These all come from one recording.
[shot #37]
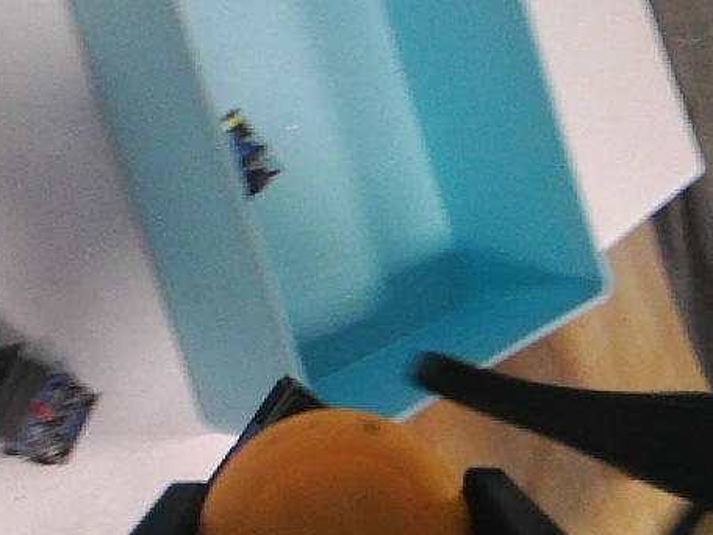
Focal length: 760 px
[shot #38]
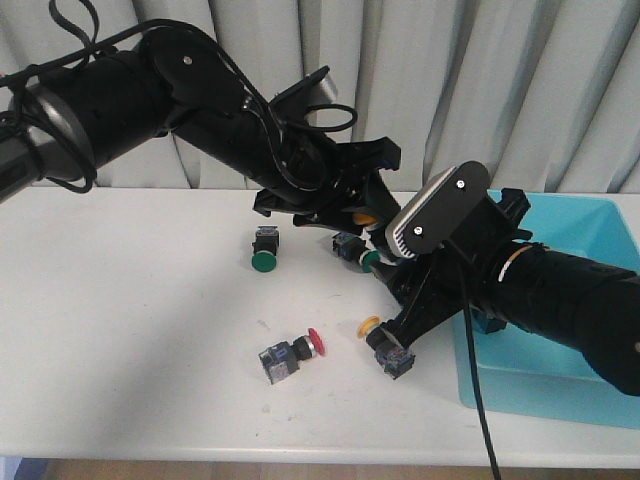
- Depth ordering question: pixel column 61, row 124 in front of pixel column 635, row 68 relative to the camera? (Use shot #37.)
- Yep.
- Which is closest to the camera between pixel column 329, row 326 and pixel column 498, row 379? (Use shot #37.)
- Pixel column 498, row 379.
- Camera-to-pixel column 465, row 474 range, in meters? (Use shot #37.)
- Approximately 0.099 m.
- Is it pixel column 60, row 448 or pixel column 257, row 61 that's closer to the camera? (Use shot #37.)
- Pixel column 60, row 448.
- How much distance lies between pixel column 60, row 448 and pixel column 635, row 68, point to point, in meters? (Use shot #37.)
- Approximately 0.613 m.
